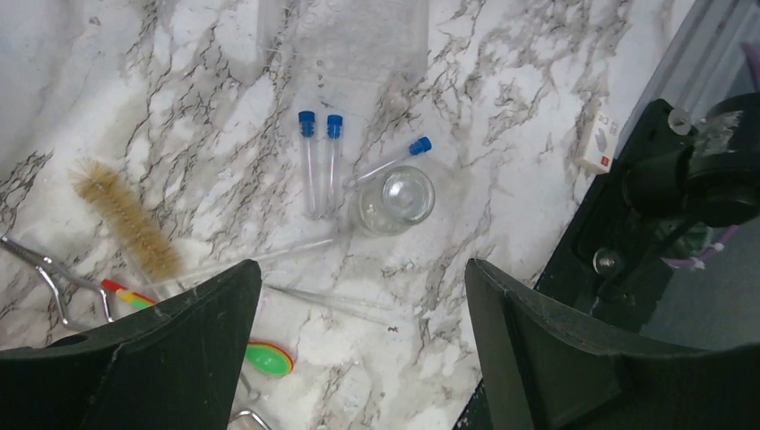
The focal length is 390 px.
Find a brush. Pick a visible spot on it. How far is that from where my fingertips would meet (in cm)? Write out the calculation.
Where the fingertips would meet: at (364, 268), depth ≈ 14.9 cm
Brush: at (101, 188), depth ≈ 25.6 cm
Forward = object depth - fingertip depth = 25.6 - 14.9 = 10.7 cm
Right of the fingertips ≈ -18.1 cm
Down from the fingertips ≈ -3.9 cm
Straight-line distance = √(forward² + right² + down²) = √(10.7² + (-18.1)² + (-3.9)²) = 21.4 cm
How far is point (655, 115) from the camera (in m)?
0.405
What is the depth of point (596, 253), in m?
0.371
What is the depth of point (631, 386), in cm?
5.5
